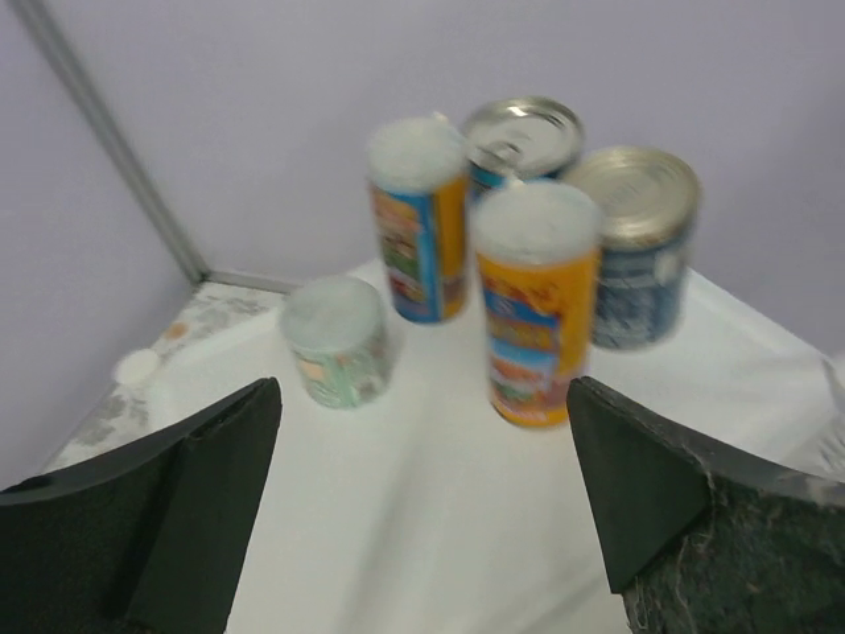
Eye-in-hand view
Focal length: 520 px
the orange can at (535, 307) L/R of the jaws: right
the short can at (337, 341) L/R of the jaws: left
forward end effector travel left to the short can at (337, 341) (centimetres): 11
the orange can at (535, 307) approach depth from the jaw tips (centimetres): 9
